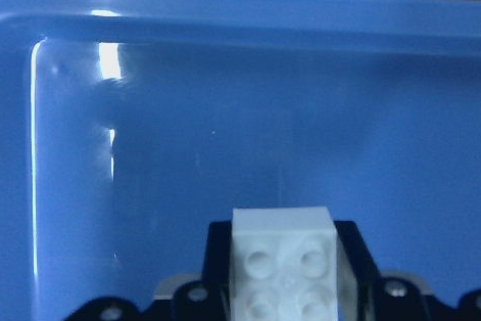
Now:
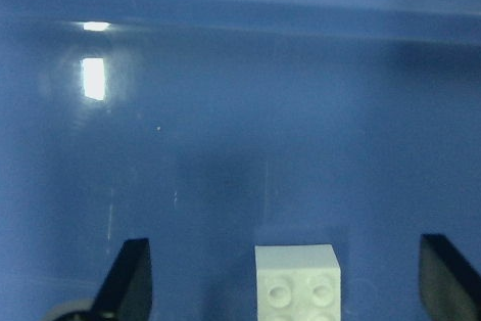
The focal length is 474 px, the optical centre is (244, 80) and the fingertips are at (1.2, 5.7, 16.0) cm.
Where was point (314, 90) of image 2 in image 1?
[331, 97]
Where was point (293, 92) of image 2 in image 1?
[312, 99]
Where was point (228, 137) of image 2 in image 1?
[254, 136]
